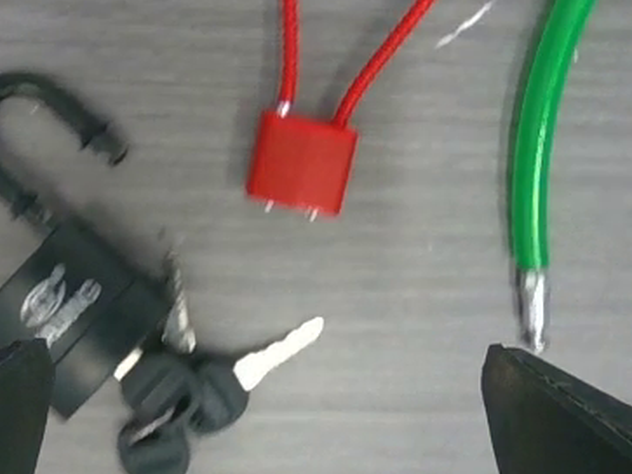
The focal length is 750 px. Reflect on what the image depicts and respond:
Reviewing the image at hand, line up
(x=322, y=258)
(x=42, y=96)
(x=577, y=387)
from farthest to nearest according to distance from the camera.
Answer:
(x=322, y=258)
(x=42, y=96)
(x=577, y=387)

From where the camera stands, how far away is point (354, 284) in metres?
0.284

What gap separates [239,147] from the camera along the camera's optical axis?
27.1 centimetres

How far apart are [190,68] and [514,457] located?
0.600 feet

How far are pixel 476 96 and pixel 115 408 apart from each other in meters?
0.178

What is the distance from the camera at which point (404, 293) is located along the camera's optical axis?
28.7 centimetres

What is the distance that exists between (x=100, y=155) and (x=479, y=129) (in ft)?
0.451

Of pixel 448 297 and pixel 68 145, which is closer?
pixel 68 145

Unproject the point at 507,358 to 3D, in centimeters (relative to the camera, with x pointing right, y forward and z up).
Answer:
(3.4, 13.6, -2.2)

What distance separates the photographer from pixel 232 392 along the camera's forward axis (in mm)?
276

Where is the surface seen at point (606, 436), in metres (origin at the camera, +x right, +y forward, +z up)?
(0.037, 0.096, -0.025)

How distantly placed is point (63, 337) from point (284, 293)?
81 millimetres

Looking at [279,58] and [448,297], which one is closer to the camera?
[279,58]

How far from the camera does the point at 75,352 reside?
250 millimetres

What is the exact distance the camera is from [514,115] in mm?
279

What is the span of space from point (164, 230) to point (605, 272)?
168 millimetres

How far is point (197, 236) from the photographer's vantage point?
0.275 metres

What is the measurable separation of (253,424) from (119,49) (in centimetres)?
14.8

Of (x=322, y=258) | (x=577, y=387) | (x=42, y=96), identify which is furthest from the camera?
(x=322, y=258)

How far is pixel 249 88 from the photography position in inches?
10.55

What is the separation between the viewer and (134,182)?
270mm

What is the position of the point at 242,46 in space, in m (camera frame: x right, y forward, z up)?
(-0.026, 0.265, 0.067)

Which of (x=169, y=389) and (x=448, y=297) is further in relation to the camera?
(x=448, y=297)
